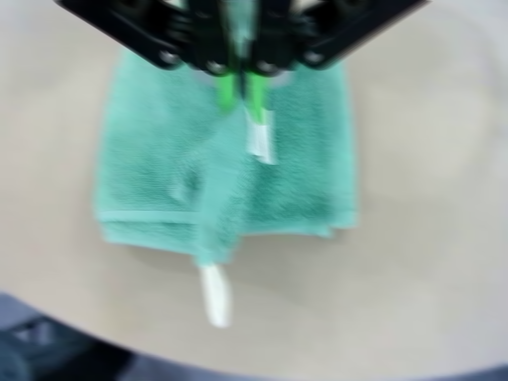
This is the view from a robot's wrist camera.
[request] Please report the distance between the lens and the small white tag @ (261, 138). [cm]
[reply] 13.8
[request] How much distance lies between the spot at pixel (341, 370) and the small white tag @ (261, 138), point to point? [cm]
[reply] 16.9
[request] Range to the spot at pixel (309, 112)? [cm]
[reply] 19.5
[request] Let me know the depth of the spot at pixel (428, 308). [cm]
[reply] 18.2
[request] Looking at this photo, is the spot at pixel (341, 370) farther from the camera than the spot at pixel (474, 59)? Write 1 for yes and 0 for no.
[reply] 0
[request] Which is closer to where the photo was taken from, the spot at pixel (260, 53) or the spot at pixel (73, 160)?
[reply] spot at pixel (260, 53)
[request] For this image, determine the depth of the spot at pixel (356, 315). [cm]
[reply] 18.7
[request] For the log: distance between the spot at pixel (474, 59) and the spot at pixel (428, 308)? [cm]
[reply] 24.6
